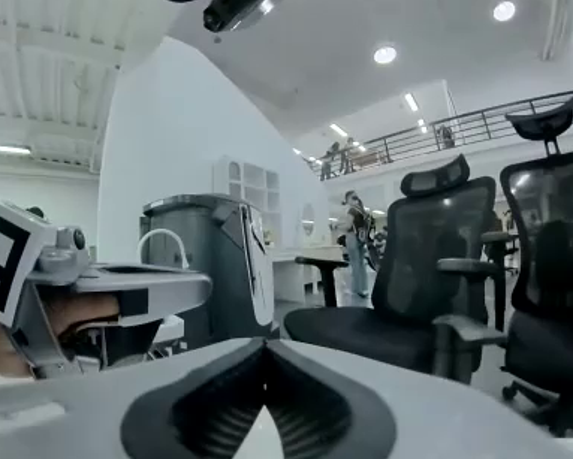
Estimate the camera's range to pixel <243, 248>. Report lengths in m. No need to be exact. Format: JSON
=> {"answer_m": 1.31}
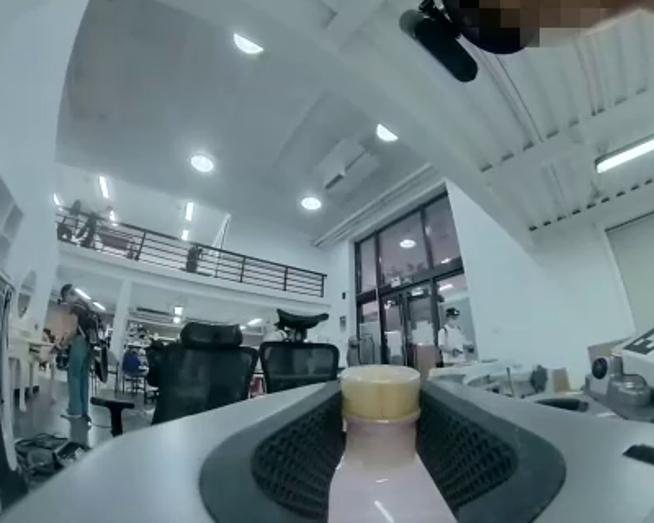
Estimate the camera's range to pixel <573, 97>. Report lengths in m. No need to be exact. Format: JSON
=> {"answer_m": 1.08}
